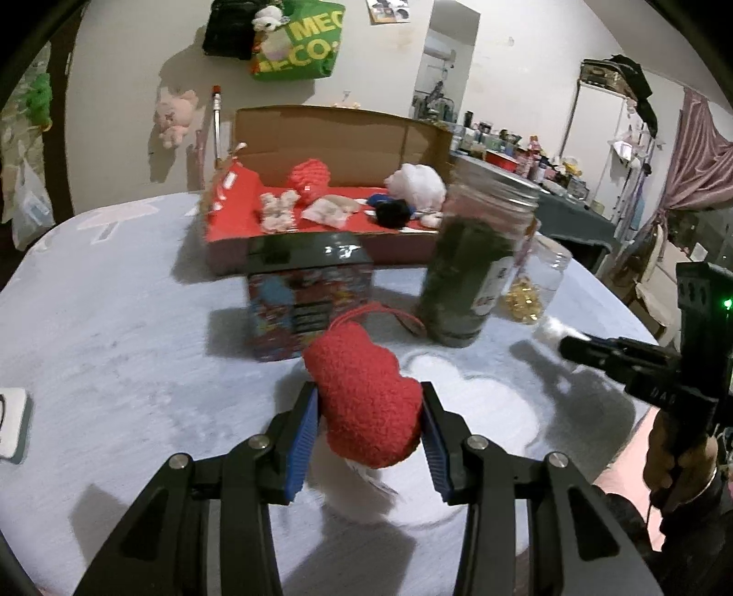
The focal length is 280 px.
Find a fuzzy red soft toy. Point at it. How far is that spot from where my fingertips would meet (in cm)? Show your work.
Where the fingertips would meet: pixel (366, 391), depth ≈ 13.1 cm
Fuzzy red soft toy: pixel (370, 406), depth ≈ 10.0 cm
Forward = object depth - fingertip depth = 10.0 - 13.1 = -3.1 cm
Right of the fingertips ≈ 0.1 cm
Down from the fingertips ≈ -0.2 cm
Total distance = sqrt(forward^2 + right^2 + down^2) = sqrt((-3.1)^2 + 0.1^2 + (-0.2)^2) = 3.1 cm
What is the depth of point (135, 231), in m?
0.254
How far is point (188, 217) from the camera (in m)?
0.293
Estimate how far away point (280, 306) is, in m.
0.142
